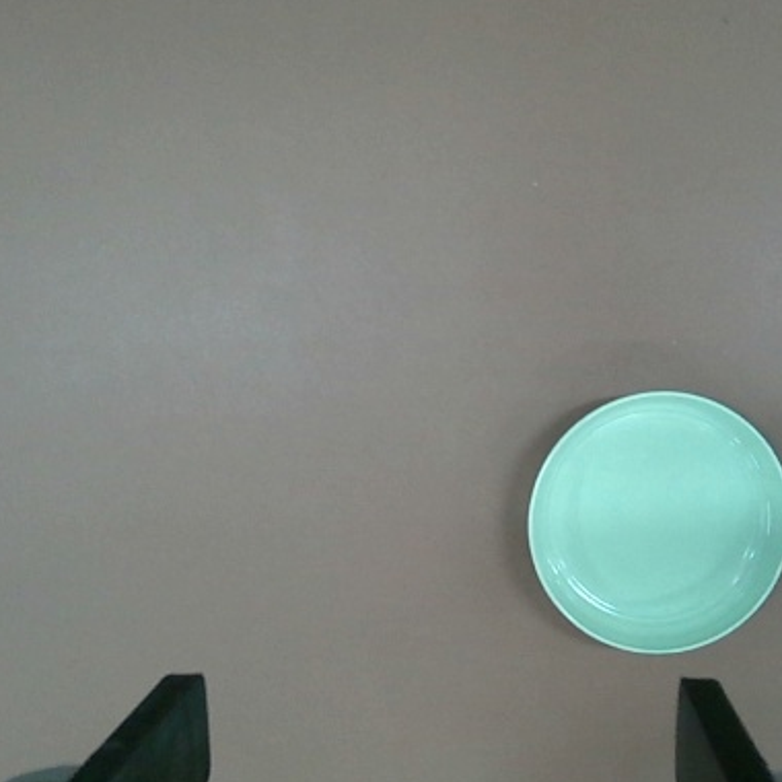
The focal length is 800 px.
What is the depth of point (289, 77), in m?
0.59
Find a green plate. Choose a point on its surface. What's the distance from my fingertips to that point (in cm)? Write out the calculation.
Where the fingertips would meet: pixel (442, 724), depth ~ 16.4 cm
Green plate: pixel (657, 523), depth ~ 61.8 cm
Ahead = object depth - fingertip depth = 61.8 - 16.4 = 45.4 cm
Right of the fingertips ~ 13.8 cm
Down from the fingertips ~ 1.6 cm
Straight-line distance = sqrt(ahead**2 + right**2 + down**2) = sqrt(45.4**2 + 13.8**2 + 1.6**2) = 47.5 cm
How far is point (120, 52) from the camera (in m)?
0.59
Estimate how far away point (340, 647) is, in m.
0.63
